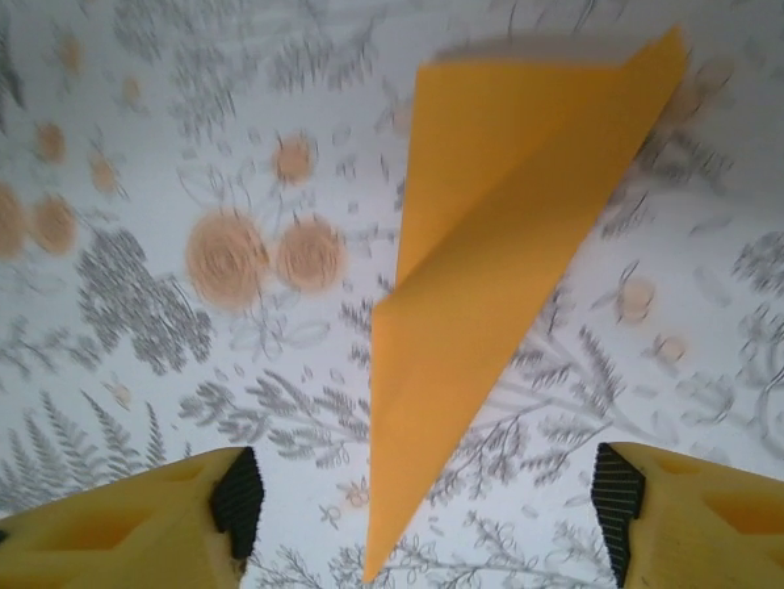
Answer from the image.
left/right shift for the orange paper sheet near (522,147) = 1.3 in right
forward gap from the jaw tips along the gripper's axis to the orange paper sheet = 4.0 in
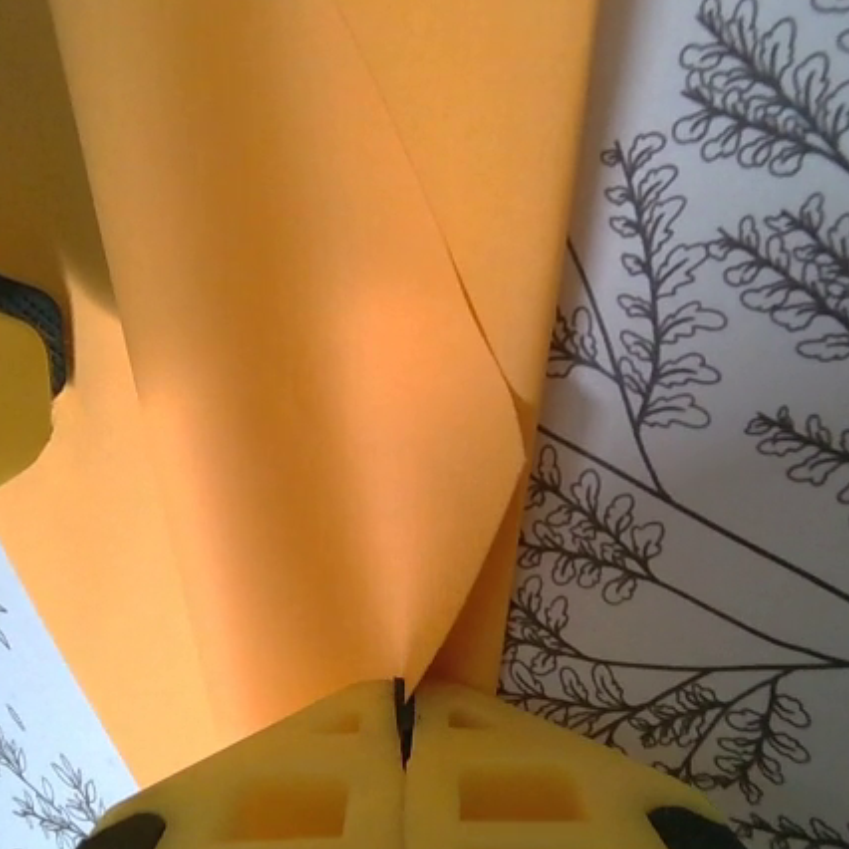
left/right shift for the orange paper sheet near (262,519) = 0.7 in left
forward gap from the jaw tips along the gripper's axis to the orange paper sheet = 0.5 in
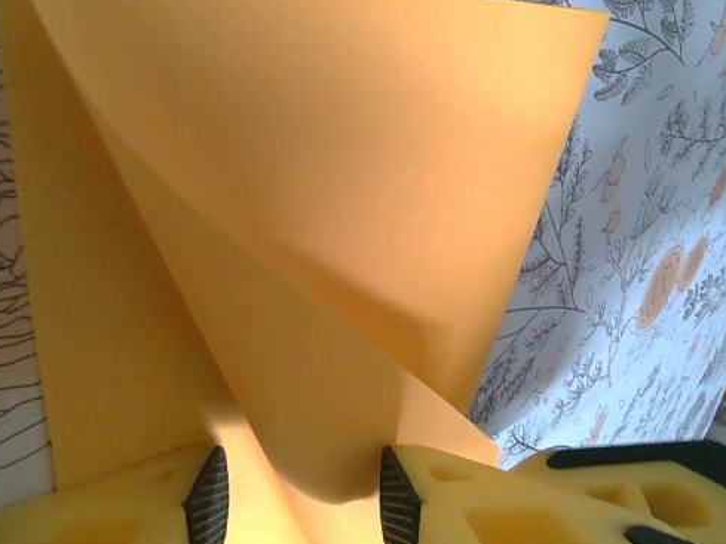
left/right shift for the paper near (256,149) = 0.3 in left
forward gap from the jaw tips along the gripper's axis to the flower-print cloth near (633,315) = 5.0 in
